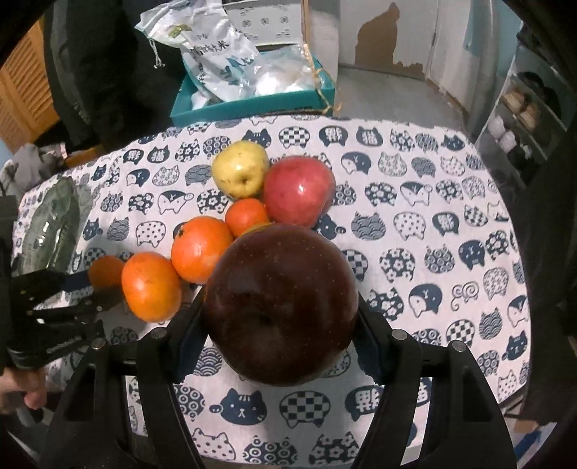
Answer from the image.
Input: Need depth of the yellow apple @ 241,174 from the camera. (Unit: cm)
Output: roughly 20.2 cm
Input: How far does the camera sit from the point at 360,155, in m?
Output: roughly 0.265 m
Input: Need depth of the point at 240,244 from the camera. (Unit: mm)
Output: roughly 91 mm
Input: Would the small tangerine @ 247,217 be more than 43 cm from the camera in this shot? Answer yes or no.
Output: no
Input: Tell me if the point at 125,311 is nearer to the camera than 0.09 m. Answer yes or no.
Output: no
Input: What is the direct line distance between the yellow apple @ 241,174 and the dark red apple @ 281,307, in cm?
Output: roughly 15.6 cm
